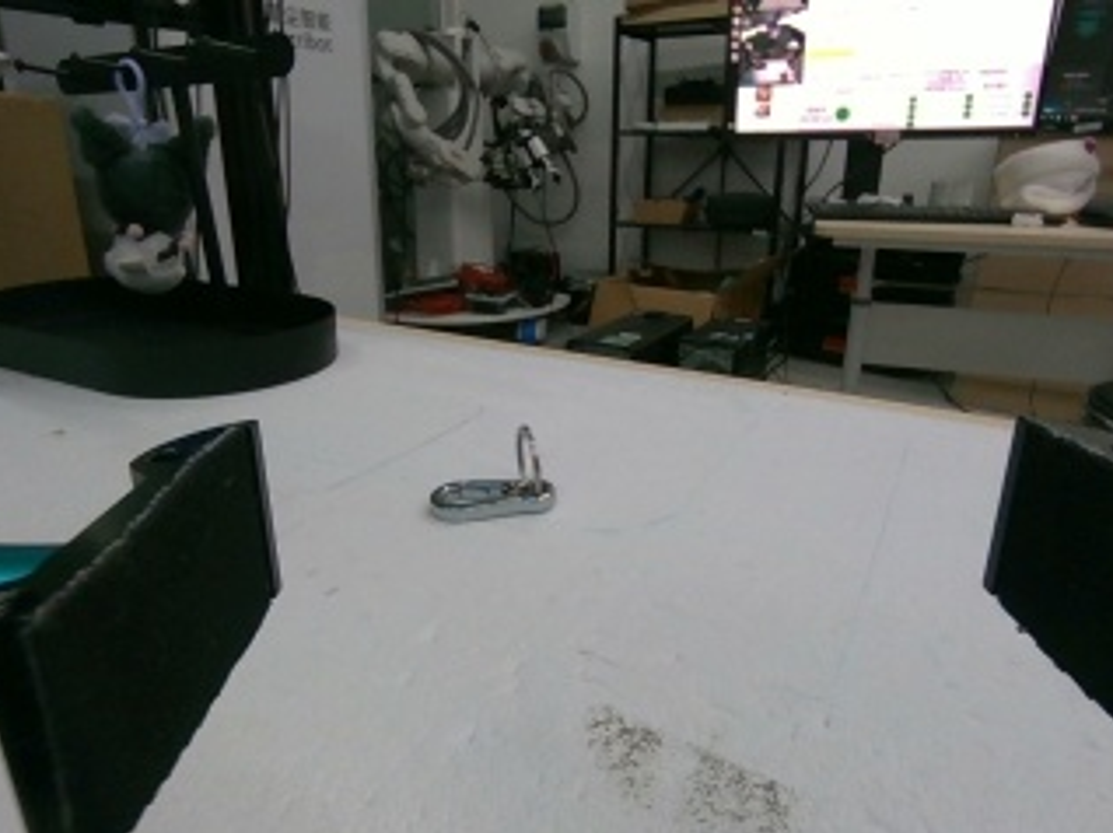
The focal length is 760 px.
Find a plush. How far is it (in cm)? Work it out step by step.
Pixel: (134, 152)
Endpoints: (128, 283), (142, 123)
Apparent span = √((142 - 128)² + (283 - 123)²) = 161 px
True span ≈ 11.2 cm
Depth = focal length · true span / apparent span = 760 · 11.2 / 161 = 52.9 cm
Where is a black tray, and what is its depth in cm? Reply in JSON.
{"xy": [211, 348], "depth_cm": 41.7}
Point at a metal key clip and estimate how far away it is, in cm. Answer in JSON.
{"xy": [474, 498], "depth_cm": 29.2}
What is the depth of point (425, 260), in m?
3.21
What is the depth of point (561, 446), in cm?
35.6
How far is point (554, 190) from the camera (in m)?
3.47
